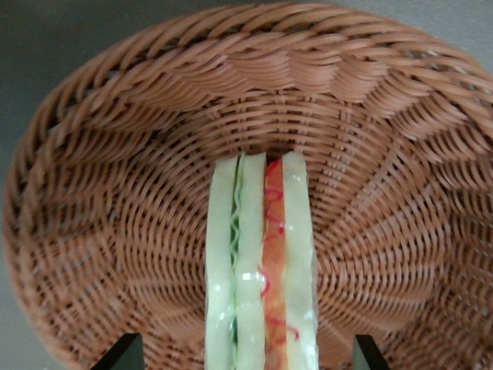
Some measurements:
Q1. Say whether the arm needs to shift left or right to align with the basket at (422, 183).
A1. Right

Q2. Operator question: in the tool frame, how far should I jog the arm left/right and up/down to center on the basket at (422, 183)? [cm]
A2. Right 9.5 centimetres / up 6.8 centimetres

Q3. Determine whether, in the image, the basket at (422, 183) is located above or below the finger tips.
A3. Above

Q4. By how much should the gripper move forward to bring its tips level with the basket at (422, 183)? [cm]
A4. Around 5.0 centimetres

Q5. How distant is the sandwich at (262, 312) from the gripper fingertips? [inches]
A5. Around 0.6 inches

